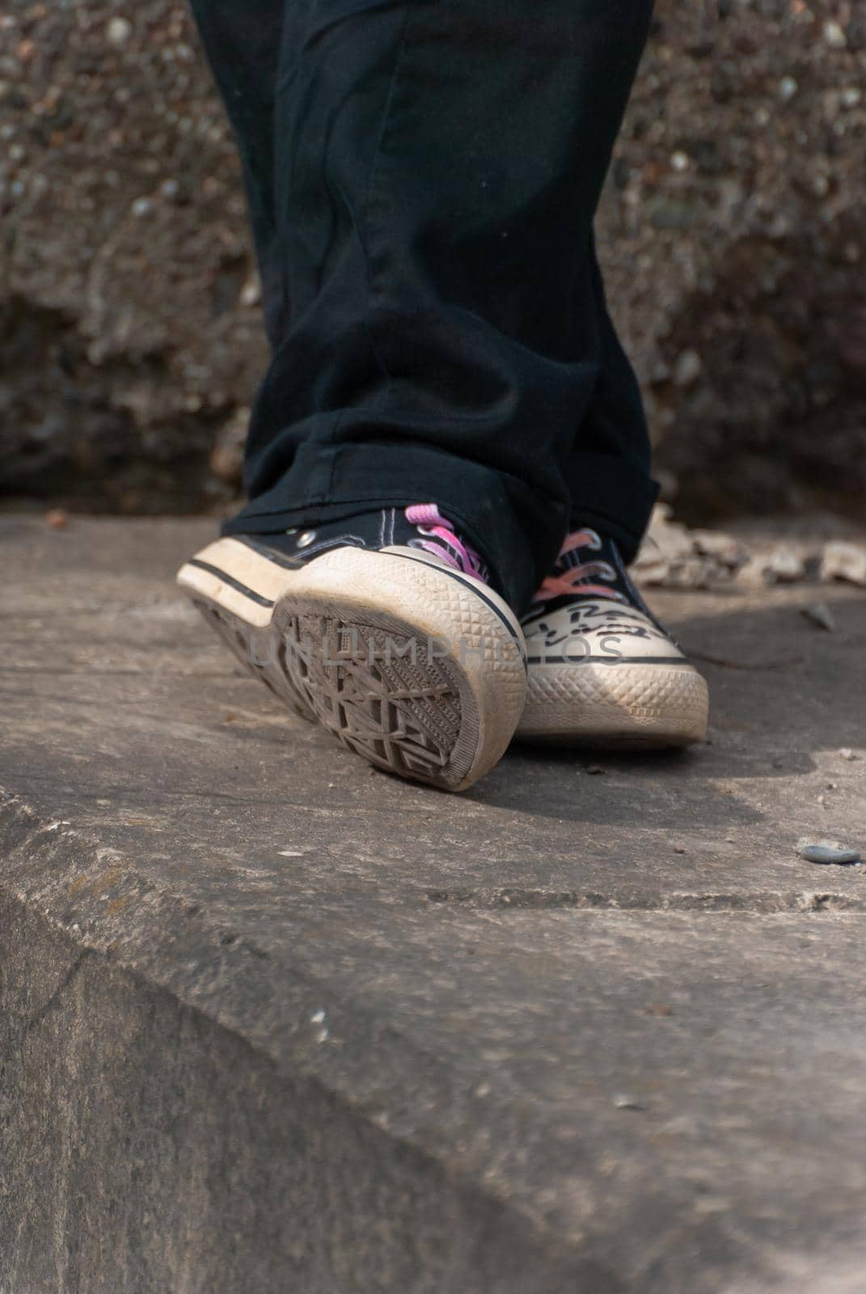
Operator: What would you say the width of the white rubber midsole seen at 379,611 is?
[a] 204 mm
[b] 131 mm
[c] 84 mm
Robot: c
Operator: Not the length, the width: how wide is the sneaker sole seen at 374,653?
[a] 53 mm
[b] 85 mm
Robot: b
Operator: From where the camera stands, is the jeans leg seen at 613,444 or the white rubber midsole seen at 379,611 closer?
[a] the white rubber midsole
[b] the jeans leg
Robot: a
